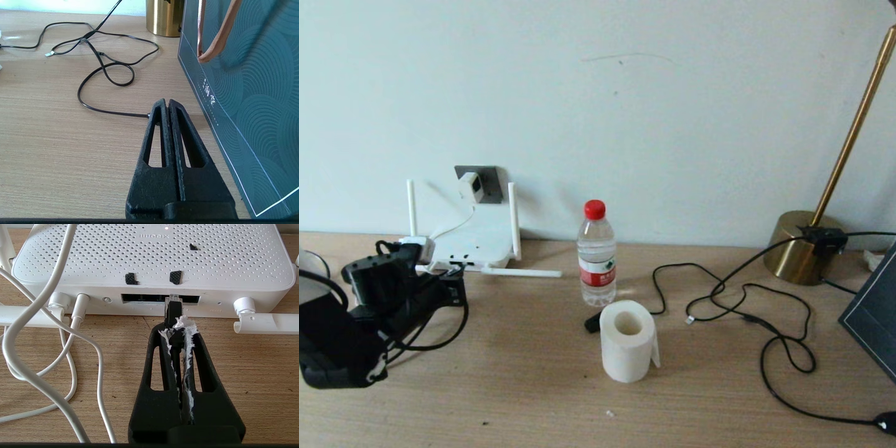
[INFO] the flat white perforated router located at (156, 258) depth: 143 mm
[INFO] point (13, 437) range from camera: 127 mm
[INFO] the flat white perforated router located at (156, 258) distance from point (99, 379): 92 mm
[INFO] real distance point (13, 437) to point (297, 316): 196 mm
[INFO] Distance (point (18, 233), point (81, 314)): 156 mm
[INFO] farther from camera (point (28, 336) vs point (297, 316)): point (28, 336)
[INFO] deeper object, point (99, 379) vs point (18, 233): point (18, 233)
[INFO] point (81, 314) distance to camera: 134 mm
